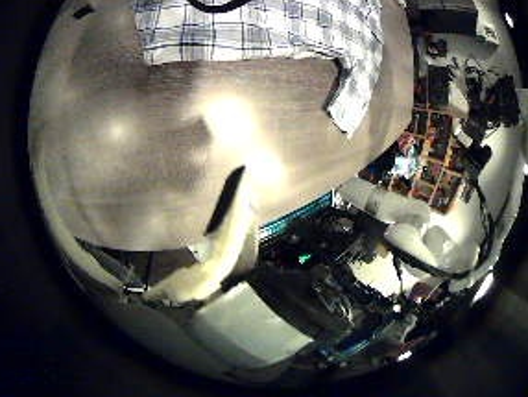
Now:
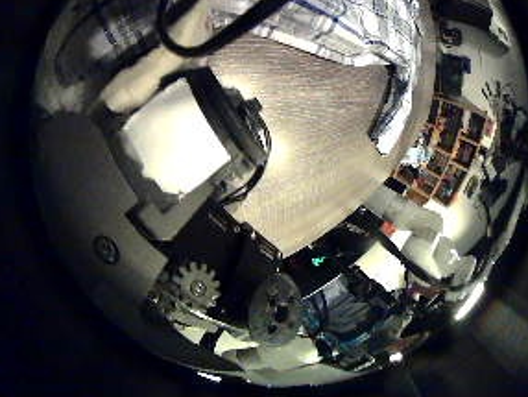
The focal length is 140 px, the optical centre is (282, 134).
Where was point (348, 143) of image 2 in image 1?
[302, 111]
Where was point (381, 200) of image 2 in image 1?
[359, 191]
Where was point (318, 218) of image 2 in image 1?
[288, 179]
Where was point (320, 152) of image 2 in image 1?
[280, 111]
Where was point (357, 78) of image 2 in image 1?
[304, 68]
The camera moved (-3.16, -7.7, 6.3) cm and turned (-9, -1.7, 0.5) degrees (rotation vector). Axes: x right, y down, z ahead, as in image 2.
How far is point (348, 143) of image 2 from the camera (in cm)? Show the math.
Same point in image 1: (302, 111)
Lens distortion: small
With the camera's turn undone = (302, 111) rotated by (9, 1.7, -0.5) degrees = (307, 87)
Shift in y = 87 - 143 = -56 px
Pixels from centre = 87 - 134 = -47 px
Depth = (focal length · move down - pixels from centre · move ahead) / shift = (140 · (-7.7) - (-47) · 6.3) / (-56) = (-1078 - (-296.1)) / (-56) = -781.9 / (-56) = 14.0 cm
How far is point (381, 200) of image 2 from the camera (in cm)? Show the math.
Same point in image 1: (359, 191)
Lens distortion: too large to triangulate
Depth ≈ 34.1 cm
